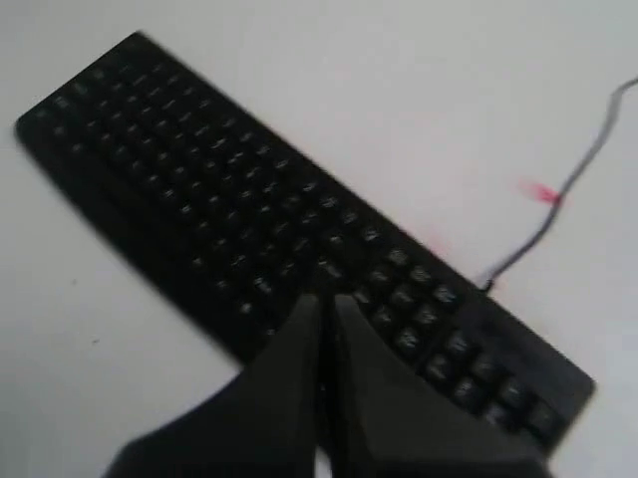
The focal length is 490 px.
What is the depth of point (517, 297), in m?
0.340
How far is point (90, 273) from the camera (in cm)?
36.1
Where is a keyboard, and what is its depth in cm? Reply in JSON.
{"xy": [231, 221], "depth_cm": 35.0}
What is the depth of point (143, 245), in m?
0.350
